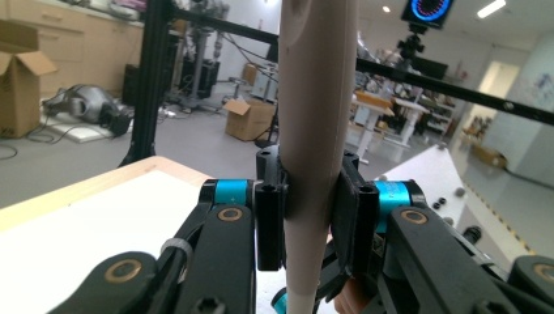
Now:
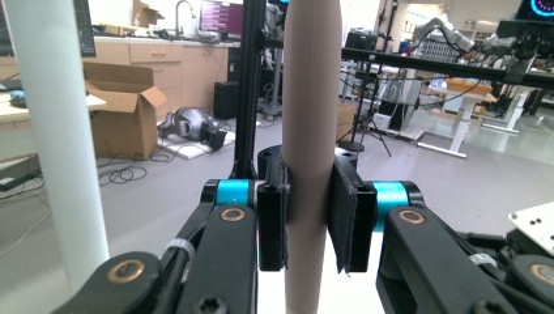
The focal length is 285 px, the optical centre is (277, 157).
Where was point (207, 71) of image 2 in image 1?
[117, 50]
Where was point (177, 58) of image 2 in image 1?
[77, 27]
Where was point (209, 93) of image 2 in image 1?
[118, 75]
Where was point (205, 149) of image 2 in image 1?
[104, 133]
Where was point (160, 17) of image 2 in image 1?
out of view
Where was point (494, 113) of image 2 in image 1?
[394, 129]
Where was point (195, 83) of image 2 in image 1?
[100, 60]
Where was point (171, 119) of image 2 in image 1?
[63, 96]
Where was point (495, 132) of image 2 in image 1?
[394, 146]
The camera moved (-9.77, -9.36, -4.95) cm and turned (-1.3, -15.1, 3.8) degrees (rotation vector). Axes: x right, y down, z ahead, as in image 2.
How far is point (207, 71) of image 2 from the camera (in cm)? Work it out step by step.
Match in image 1: (117, 50)
Lens distortion: small
Without the rotation = (117, 50) rotated by (1.3, 15.1, -3.8) degrees = (198, 62)
Shift in x = 198 - 207 = -9 px, too small to triangulate
Estimated depth ≈ 322.0 cm
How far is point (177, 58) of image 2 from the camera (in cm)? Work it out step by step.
Match in image 1: (77, 27)
Lens distortion: small
Without the rotation = (77, 27) rotated by (1.3, 15.1, -3.8) degrees = (165, 47)
Shift in x = 165 - 177 = -12 px
Pixels from centre = 165 - 277 = -112 px
Depth = (focal length * move right - pixels from centre * move ahead) / shift = (285 * (-9.77) - (-112) * (-4.95)) / (-12) = (-2784.45 - 554.4) / (-12) = -3338.85 / (-12) = 278.2 cm
